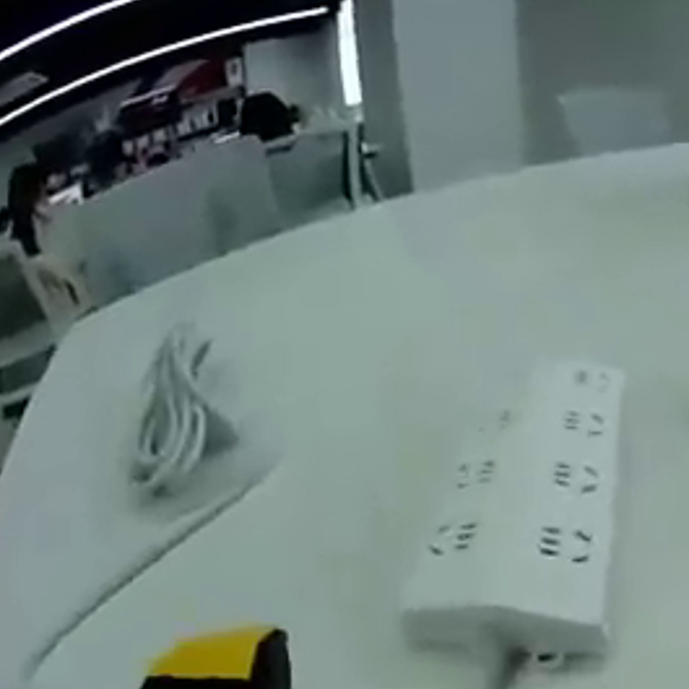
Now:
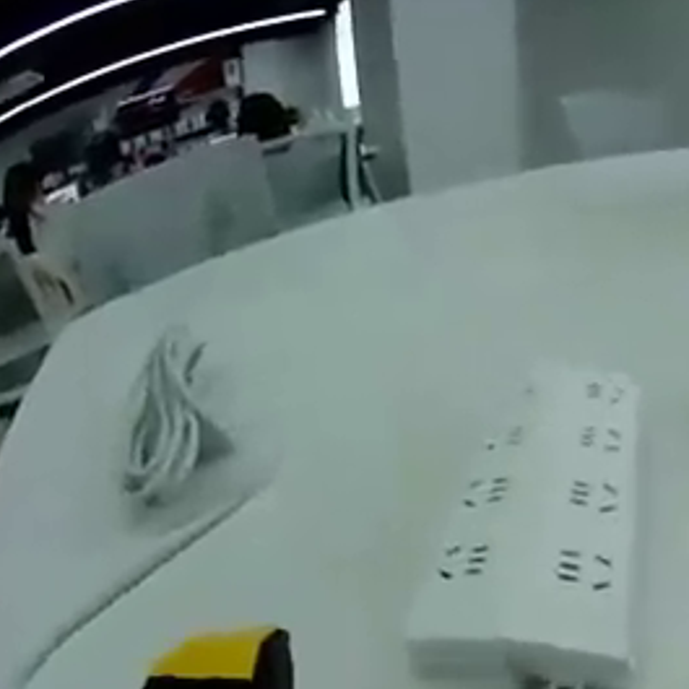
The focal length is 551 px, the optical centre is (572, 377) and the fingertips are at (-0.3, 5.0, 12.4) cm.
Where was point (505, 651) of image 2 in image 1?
[491, 621]
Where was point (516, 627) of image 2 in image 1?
[500, 597]
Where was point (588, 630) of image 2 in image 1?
[567, 600]
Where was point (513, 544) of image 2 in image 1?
[499, 522]
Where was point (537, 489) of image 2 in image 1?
[522, 471]
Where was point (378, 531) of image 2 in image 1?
[374, 514]
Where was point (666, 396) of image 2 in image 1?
[650, 383]
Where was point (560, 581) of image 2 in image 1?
[541, 555]
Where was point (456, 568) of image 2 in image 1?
[446, 544]
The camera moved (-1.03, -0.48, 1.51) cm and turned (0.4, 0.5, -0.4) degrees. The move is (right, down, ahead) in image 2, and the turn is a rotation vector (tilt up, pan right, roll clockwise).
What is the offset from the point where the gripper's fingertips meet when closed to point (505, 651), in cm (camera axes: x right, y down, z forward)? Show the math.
Match in image 1: (491, 621)
Lens distortion: too large to triangulate
Estimated depth: about 19.2 cm
Right of the camera: about -2.6 cm
Down from the camera: about 10.5 cm
From the fingertips = (right, down, depth) - fingertips = (-2.6, 10.5, 19.2) - (-0.3, 5.0, 12.4) = (-2.3, 5.5, 6.8) cm
If I closed now, would that point be between the fingertips? no
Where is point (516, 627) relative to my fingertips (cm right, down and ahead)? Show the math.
Match in image 1: (500, 597)
Lens distortion: too large to triangulate
Estimated depth: about 19.4 cm
Right of the camera: about -2.1 cm
Down from the camera: about 9.6 cm
From the fingertips = (right, down, depth) - fingertips = (-2.1, 9.6, 19.4) - (-0.3, 5.0, 12.4) = (-1.8, 4.6, 7.0) cm
If I closed now, would that point be between the fingertips? no
